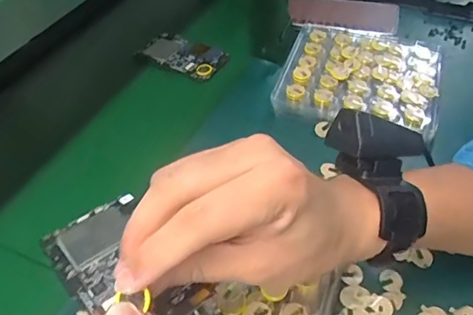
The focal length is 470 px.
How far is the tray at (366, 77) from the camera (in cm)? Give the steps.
Endpoints: (282, 66), (439, 98)
True size ≈ 18.1 cm
Size in pixels = √((439 - 282)² + (98 - 66)²) = 160 px
Depth = focal length × true size / size in pixels = 470 × 18.1 / 160 = 53.2 cm
